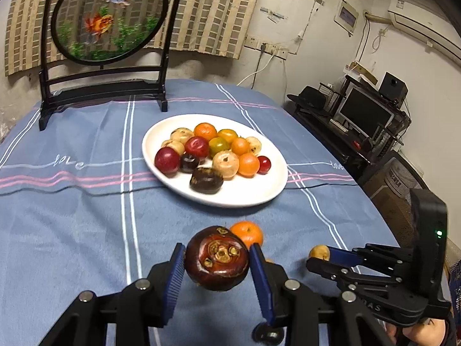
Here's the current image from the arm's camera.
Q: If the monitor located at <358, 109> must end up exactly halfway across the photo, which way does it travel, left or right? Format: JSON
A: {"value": "left"}
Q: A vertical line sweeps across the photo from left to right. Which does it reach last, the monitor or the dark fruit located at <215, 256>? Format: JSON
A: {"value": "the monitor"}
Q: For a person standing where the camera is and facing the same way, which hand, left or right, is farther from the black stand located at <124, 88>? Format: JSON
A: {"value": "right"}
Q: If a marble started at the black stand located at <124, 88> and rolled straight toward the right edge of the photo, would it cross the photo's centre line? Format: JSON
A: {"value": "yes"}
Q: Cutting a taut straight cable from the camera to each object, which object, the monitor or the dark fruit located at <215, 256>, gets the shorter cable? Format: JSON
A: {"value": "the dark fruit"}
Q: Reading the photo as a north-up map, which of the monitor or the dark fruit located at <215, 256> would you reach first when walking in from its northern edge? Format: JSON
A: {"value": "the monitor"}
